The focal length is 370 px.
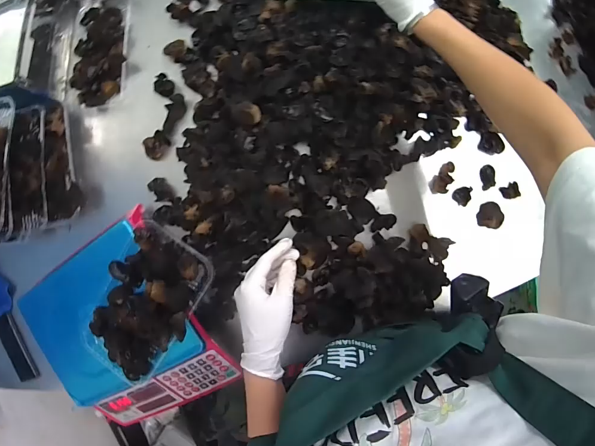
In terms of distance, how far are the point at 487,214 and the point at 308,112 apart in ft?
1.109

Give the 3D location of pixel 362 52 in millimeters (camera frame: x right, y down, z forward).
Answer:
(102, -252, 502)

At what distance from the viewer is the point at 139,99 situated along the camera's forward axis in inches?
22.06

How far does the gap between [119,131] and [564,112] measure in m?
0.649

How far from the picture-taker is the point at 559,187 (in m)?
0.254

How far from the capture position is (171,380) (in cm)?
53.7

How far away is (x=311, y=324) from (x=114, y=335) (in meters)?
0.295

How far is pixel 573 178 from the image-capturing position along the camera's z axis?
237 millimetres

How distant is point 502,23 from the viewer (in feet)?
1.615

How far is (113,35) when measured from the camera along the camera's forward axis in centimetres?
54.5

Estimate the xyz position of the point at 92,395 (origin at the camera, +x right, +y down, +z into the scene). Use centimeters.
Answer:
(-33.1, 30.2, 49.9)

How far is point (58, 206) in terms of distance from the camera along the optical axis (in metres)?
0.567

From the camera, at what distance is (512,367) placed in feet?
0.742

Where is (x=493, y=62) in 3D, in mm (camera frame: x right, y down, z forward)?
(201, -151, 303)

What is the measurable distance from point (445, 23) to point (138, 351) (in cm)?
57.4

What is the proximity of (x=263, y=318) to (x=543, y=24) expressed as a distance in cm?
73.0

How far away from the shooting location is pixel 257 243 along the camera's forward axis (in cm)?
54.9

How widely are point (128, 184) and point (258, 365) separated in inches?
15.64
